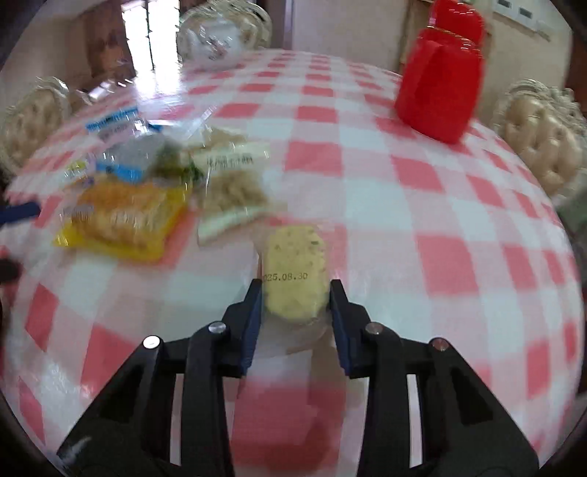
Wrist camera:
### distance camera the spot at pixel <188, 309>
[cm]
Roughly 11.5 cm from the viewpoint.

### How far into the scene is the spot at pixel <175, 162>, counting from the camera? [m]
0.149 m, roughly.

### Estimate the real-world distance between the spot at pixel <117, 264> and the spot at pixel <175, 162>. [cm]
About 8.9 cm apart.

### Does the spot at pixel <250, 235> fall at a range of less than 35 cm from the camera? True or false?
True.

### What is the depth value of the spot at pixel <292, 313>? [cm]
Somewhere near 10.4 cm.

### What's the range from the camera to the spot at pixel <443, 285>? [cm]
13.2 cm, roughly.

